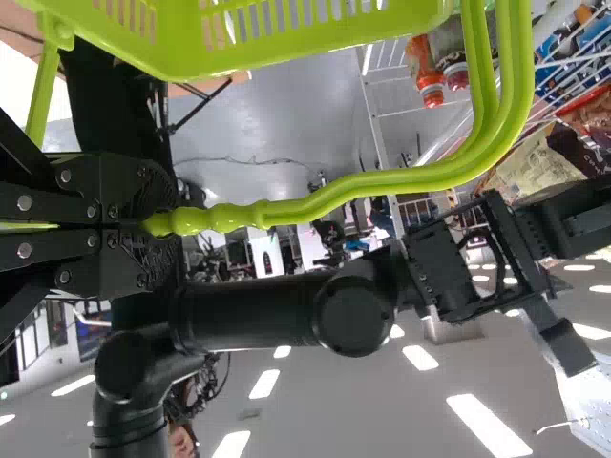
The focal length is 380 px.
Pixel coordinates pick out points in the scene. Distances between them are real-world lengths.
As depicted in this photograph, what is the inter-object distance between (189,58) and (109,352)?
30.9cm

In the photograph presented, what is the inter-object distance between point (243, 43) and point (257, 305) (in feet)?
0.780

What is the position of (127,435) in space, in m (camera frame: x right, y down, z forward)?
(-0.189, 0.225, 0.396)

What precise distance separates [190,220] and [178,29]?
0.197m

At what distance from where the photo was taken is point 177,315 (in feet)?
1.302

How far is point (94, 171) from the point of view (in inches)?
5.78

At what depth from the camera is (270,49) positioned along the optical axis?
0.304m

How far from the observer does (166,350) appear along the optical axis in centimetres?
40.3

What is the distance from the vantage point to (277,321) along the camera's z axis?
0.362 metres

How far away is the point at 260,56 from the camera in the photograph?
0.305 m

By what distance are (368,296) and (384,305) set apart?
1.6 cm

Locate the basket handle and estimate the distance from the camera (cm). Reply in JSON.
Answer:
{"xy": [382, 186], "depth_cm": 18.5}

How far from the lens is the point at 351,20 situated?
28.3 cm

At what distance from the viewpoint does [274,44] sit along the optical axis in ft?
0.990

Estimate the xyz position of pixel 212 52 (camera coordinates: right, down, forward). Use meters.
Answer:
(-0.076, -0.143, 0.307)
